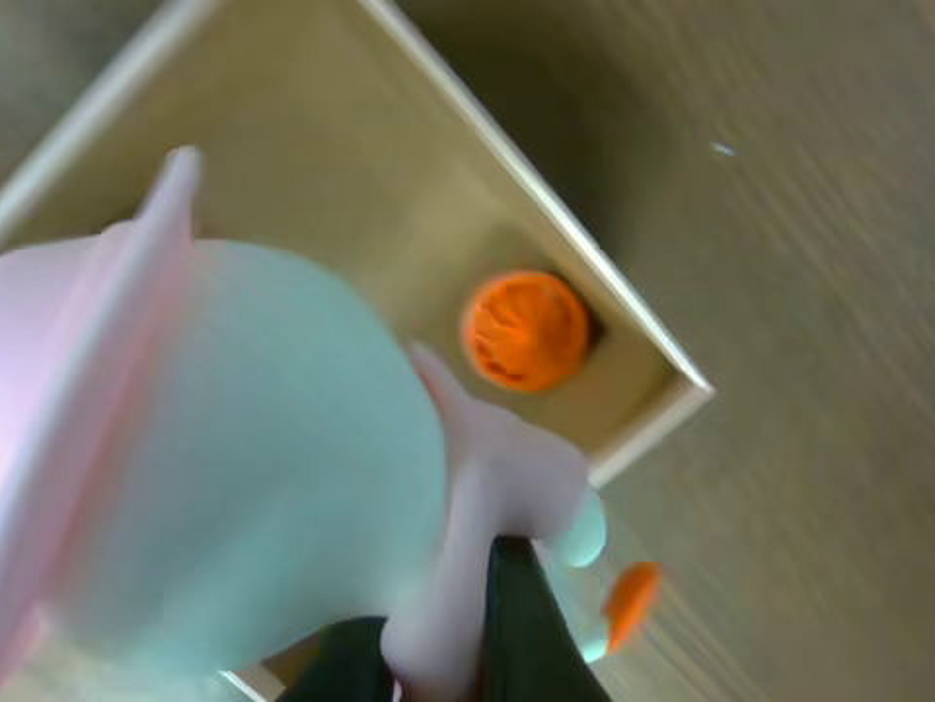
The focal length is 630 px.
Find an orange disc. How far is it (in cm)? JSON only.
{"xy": [526, 322], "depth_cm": 27.1}
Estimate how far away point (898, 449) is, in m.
0.312
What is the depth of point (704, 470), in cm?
31.3
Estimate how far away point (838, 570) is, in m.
0.327
